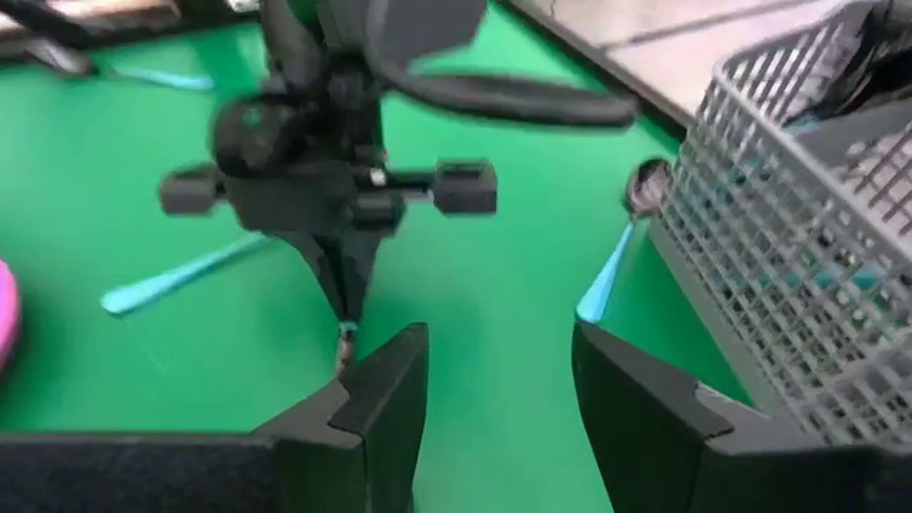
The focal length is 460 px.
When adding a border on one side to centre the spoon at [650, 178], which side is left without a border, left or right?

left

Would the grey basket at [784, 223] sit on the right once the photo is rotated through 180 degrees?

no

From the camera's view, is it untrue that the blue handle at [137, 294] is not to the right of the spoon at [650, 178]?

no

